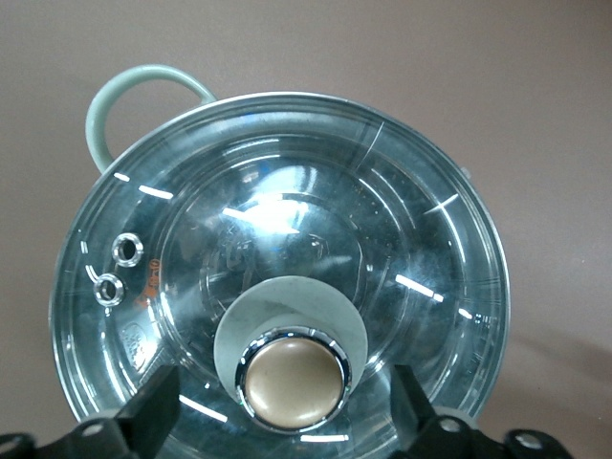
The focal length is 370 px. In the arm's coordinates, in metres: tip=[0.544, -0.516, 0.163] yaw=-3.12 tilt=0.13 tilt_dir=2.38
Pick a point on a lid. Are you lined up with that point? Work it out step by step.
Lid: at (255, 188)
Going straight down, the gripper lands at: (285, 373)
Error right in the picture ≈ -0.012 m
Error up in the picture ≈ 0.079 m
Picture right, in the arm's axes = (cos(yaw), sin(yaw)) = (cos(-3.12), sin(-3.12)) = (-1.000, -0.022)
Picture up, in the arm's axes = (-sin(yaw), cos(yaw)) = (0.022, -1.000)
Move = error right * picture right + error up * picture up = -0.012 * (-1.000, -0.022) + 0.079 * (0.022, -1.000) = (0.014, -0.079) m
Goal = tip + move = (0.544, -0.516) + (0.014, -0.079) = (0.558, -0.595) m
Length of the move = sqrt(0.014^2 + (-0.079)^2) = 0.080 m
Lined up (within 0.02 m)? 0.080 >= 0.02, so no
